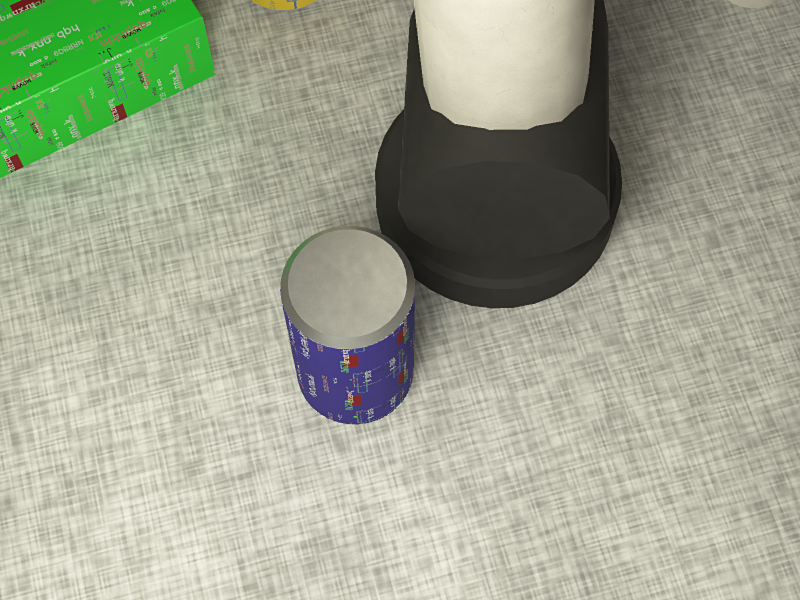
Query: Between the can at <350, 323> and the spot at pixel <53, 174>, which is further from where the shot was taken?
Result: The spot at pixel <53, 174>.
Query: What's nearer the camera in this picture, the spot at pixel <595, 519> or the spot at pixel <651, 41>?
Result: The spot at pixel <595, 519>.
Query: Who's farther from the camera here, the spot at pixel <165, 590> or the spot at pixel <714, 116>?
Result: The spot at pixel <714, 116>.
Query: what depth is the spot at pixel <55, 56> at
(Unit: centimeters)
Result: 78.7cm.
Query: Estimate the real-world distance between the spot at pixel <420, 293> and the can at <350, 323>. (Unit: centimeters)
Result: 14.5cm.
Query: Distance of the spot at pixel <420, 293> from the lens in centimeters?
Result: 79.3cm.
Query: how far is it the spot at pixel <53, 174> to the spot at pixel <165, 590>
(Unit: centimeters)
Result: 26.6cm.
